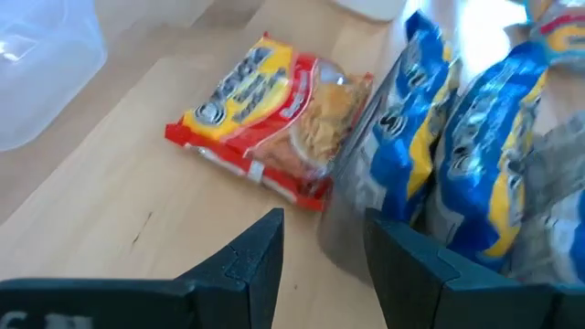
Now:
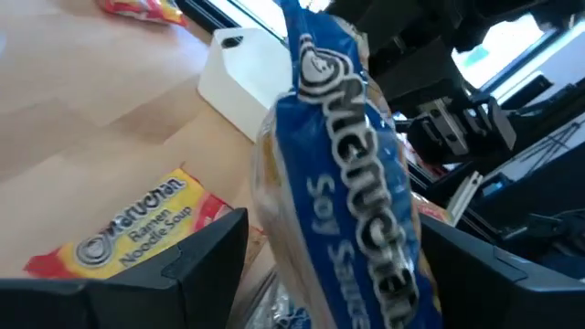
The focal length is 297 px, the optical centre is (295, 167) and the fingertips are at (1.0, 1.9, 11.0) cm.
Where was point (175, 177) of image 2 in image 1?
[262, 45]
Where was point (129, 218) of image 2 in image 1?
[230, 85]
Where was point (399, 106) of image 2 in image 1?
out of view
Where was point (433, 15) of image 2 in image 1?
out of view
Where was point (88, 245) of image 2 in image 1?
[203, 108]
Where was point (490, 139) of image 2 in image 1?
out of view
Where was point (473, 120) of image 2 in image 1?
out of view
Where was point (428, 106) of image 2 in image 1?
out of view
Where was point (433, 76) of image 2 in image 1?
out of view
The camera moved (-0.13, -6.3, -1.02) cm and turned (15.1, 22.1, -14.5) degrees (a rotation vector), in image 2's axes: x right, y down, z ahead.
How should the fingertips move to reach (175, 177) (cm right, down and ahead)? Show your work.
Same point in image 1: (262, 45)
Lens distortion: small
With the camera's turn undone = (262, 45) rotated by (-15.1, -22.1, 14.5) degrees = (167, 102)
Disparity in y = 102 − 177 = -75 px
Pixels from centre = 102 − 167 = -65 px
Depth = (focal length × move down − pixels from centre × move ahead) / disparity = (297 × (-6.3) − (-65) × (-1.02)) / (-75) = (-1871.1 − 66.3) / (-75) = -1937.4 / (-75) = 25.8 cm
Right of the camera = (x − centre x) × depth / focal length = (175 − 295) × 25.8 / 297 = -10.4 cm
Down from the camera = (y − centre y) × depth / focal length = (177 − 167) × 25.8 / 297 = 0.9 cm
Offset = (right, down, depth) − fingertips = (-10.4, 0.9, 25.8) − (1.0, 1.9, 11.0) = (-11.4, -1.0, 14.8) cm
Between the fingers? no
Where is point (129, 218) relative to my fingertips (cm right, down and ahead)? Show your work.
Same point in image 1: (230, 85)
Lens distortion: small
With the camera's turn undone = (230, 85) rotated by (-15.1, -22.1, 14.5) degrees = (116, 128)
Disparity in y = 128 − 218 = -90 px
Pixels from centre = 128 − 167 = -39 px
Depth = (focal length × move down − pixels from centre × move ahead) / disparity = (297 × (-6.3) − (-39) × (-1.02)) / (-90) = (-1871.1 − 39.78) / (-90) = -1910.88 / (-90) = 21.2 cm
Right of the camera ≈ -12.0 cm
Down from the camera ≈ 3.7 cm
Offset = (right, down, depth) − fingertips = (-12.0, 3.7, 21.2) − (1.0, 1.9, 11.0) = (-13.0, 1.8, 10.2) cm
Between the fingers? no
